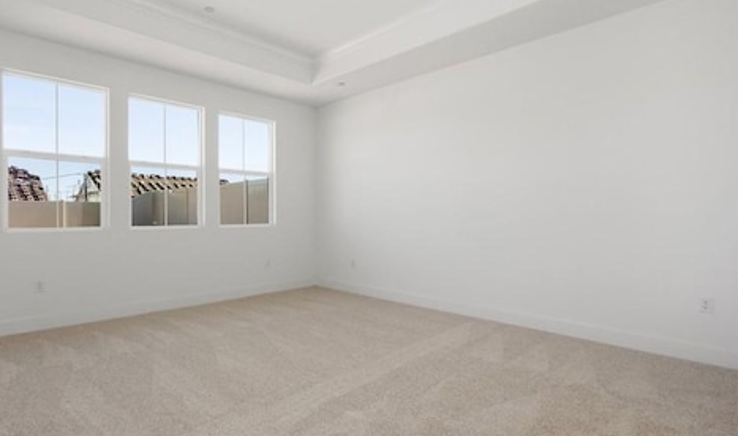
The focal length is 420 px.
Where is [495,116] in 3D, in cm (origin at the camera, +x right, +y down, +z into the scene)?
(123, -102, 442)

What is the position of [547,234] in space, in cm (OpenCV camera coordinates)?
(160, 15, 413)

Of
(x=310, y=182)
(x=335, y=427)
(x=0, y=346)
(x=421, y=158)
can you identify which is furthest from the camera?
(x=310, y=182)

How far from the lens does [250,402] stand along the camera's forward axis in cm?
234

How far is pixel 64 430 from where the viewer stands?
190 cm

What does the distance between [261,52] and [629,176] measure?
3.62 meters

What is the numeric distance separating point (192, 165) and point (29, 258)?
191cm

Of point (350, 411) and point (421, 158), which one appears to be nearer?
point (350, 411)

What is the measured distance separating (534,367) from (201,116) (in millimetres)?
4211

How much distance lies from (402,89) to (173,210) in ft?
9.99

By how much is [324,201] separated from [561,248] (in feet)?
10.3

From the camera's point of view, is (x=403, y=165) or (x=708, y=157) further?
(x=403, y=165)

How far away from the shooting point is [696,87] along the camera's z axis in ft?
11.2

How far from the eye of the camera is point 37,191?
3563 mm

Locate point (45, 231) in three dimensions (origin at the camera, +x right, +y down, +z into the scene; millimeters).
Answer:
(-2985, 124, 3540)

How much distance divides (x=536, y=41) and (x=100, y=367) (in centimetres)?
451

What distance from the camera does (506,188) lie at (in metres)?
4.37

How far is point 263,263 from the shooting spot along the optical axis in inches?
214

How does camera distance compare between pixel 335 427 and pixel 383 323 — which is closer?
pixel 335 427

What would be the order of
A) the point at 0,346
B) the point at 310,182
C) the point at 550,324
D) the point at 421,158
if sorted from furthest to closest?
the point at 310,182 → the point at 421,158 → the point at 550,324 → the point at 0,346

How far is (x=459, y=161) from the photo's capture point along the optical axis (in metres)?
4.69

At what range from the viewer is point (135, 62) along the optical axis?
4.12m

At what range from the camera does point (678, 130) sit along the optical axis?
3.48 metres
